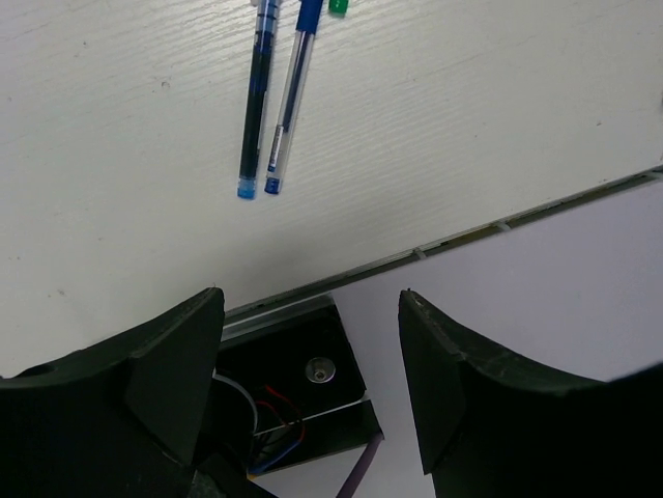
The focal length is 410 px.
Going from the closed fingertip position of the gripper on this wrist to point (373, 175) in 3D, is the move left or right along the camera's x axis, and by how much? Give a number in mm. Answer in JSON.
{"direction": "right", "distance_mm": 34}

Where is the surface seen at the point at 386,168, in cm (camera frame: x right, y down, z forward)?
(3.6, -4.8, 23.1)

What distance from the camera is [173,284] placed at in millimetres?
248

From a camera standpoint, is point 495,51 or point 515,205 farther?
point 515,205

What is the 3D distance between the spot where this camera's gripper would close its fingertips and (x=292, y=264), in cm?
9.9

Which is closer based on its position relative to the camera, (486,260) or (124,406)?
(124,406)

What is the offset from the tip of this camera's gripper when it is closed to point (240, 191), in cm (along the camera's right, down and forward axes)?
(-4.1, -5.1, 7.7)

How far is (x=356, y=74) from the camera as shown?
0.214 metres

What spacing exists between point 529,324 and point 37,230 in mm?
309

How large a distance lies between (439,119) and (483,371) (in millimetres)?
181

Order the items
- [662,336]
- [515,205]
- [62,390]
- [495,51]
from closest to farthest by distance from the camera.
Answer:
[62,390]
[495,51]
[515,205]
[662,336]

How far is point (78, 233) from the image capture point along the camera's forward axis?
9.24 inches

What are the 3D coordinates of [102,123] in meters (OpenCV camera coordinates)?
(-0.119, -0.069, 0.216)

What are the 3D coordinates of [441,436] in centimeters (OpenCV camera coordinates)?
(2.7, 4.2, 9.3)

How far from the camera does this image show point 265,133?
22.2cm

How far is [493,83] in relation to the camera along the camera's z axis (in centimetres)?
21.9

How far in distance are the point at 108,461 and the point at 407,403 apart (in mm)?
242

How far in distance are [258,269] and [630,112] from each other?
231 mm

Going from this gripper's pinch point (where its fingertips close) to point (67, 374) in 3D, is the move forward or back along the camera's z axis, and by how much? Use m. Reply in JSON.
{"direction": "back", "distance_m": 0.077}

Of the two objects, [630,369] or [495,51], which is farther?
[630,369]

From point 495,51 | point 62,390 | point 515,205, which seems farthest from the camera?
point 515,205

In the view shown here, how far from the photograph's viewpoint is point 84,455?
0.066 m

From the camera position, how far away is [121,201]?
0.230 metres

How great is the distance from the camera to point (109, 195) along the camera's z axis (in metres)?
0.228

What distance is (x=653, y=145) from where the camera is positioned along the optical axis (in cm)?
23.4

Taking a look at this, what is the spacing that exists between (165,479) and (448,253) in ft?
0.643

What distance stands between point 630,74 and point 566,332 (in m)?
0.159
